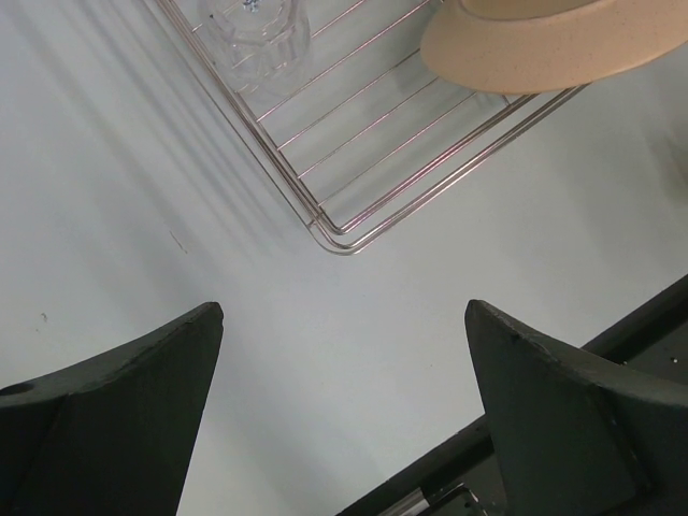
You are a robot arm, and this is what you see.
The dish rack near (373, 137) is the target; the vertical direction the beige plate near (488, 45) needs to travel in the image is down.
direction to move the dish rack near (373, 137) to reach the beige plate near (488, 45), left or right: right
